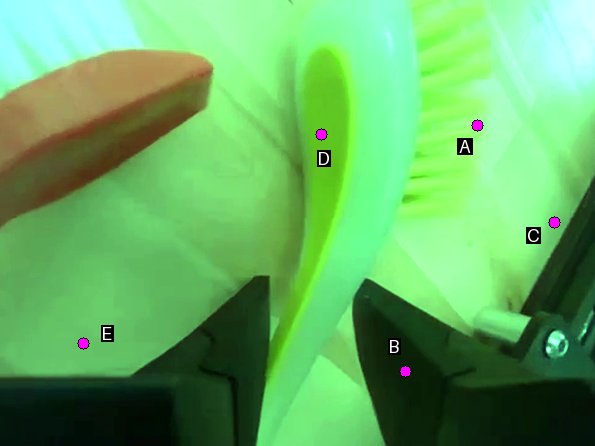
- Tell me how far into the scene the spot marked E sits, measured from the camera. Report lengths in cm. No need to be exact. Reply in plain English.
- Maybe 10 centimeters.
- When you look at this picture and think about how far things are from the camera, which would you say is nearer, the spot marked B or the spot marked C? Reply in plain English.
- the spot marked B
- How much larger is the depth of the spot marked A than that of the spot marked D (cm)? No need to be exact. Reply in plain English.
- The spot marked A is farther by 5 centimeters.
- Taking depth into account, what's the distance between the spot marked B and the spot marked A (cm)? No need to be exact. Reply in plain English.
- Estimated: 10 centimeters.
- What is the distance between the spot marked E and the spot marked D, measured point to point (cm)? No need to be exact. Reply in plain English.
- The distance is about 8 centimeters.
